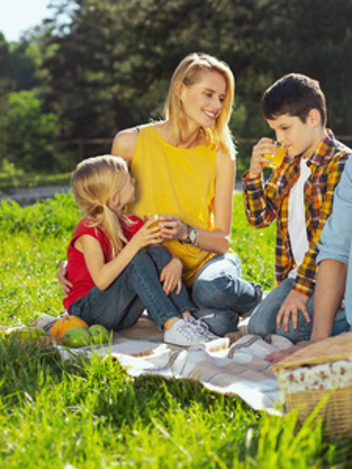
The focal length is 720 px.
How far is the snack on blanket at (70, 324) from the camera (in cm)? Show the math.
Endpoints: (49, 335), (81, 319)
Real span ≈ 18.8 cm
Span in the image = √((81 - 49)² + (335 - 319)²) = 36 px
Distance = focal length × real span / span in the image = 720 × 18.8 / 36 = 376.0 cm
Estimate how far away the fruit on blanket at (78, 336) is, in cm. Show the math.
Endpoints: (61, 339), (91, 339)
Real span ≈ 15.1 cm
Span in the image = 91 - 61 = 30 px
Distance = focal length × real span / span in the image = 720 × 15.1 / 30 = 362.4 cm
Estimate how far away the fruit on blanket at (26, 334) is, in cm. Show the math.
Endpoints: (7, 332), (45, 334)
Real span ≈ 18.6 cm
Span in the image = √((45 - 7)² + (334 - 332)²) = 38 px
Distance = focal length × real span / span in the image = 720 × 18.6 / 38 = 352.4 cm
